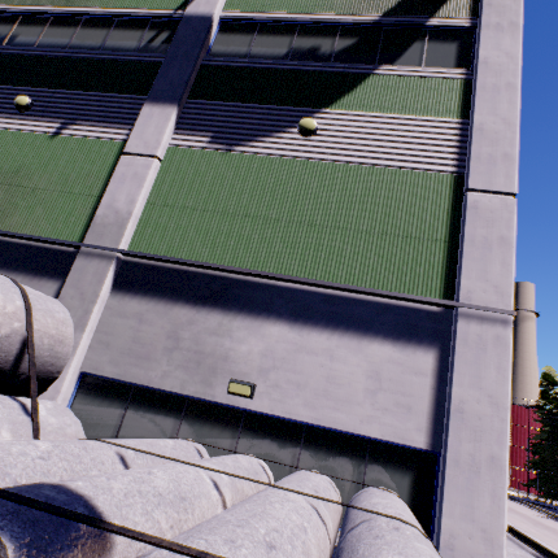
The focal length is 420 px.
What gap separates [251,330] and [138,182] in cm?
452

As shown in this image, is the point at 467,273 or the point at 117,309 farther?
the point at 117,309

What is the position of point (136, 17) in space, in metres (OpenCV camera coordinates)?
(-4.21, -7.84, 12.37)

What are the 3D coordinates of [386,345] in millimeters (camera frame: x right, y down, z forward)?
(2015, 1231, 7675)

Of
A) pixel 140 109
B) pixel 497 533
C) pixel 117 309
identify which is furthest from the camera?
pixel 140 109

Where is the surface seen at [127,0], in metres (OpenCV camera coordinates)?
(-4.58, -8.53, 12.64)

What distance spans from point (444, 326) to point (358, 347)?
1.64m

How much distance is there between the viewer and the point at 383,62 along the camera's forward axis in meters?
10.2

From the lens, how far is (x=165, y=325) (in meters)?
8.66

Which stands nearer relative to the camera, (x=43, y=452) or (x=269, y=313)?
(x=43, y=452)

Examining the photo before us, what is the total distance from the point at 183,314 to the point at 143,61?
759 cm

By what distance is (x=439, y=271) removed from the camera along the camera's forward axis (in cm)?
795

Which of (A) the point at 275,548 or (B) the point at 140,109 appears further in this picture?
(B) the point at 140,109

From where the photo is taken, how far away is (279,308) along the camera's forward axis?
8.32m

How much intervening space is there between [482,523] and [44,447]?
6.12m

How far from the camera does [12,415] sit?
6.02 m

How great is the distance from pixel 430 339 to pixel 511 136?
15.6 feet

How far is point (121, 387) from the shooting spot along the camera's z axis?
851 centimetres

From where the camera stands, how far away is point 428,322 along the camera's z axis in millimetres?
7667

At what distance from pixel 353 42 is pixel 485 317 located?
7.90m

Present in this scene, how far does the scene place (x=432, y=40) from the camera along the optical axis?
1015 cm

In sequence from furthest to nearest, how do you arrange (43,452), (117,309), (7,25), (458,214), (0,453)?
(7,25) → (117,309) → (458,214) → (43,452) → (0,453)

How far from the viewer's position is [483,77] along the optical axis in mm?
9083
